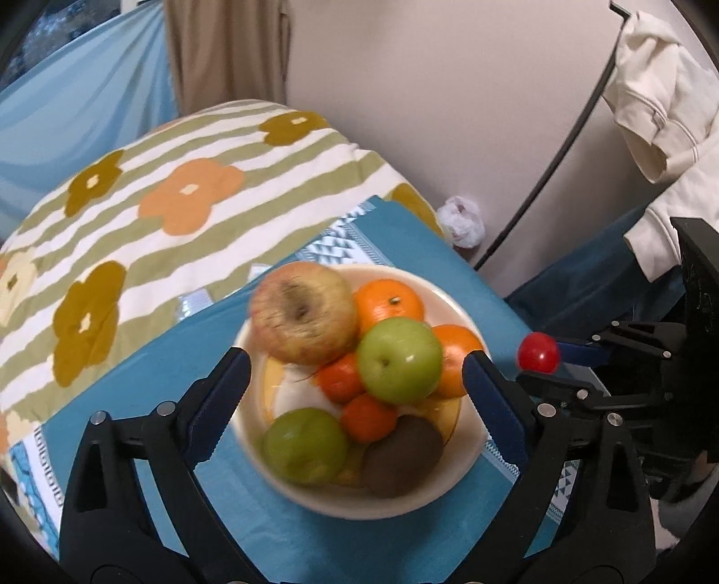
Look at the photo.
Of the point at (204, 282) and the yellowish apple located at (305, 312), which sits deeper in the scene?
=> point at (204, 282)
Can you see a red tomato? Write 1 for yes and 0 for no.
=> 1
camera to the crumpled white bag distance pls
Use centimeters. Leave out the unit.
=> 74.2
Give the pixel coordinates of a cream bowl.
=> (442, 308)
